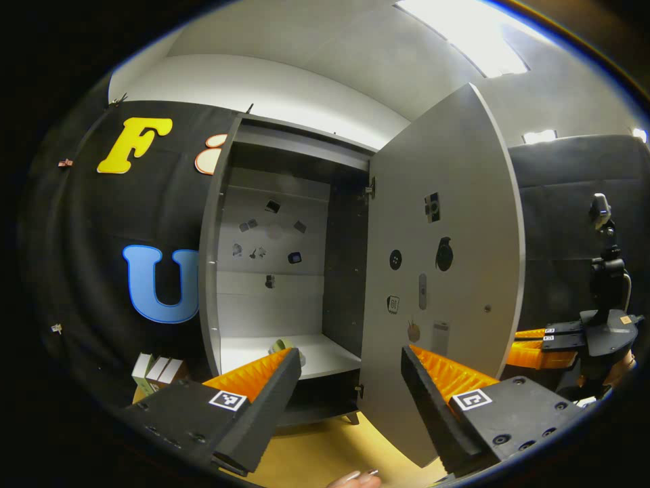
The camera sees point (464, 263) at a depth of 10.1 in.
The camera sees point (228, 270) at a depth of 24.6 in.
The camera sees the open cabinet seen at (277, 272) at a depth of 27.0 in.
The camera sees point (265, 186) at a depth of 27.9 in.
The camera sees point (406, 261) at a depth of 14.8 in.
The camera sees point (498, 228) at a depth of 8.2 in.
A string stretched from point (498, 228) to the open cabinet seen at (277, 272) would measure 24.3 in.
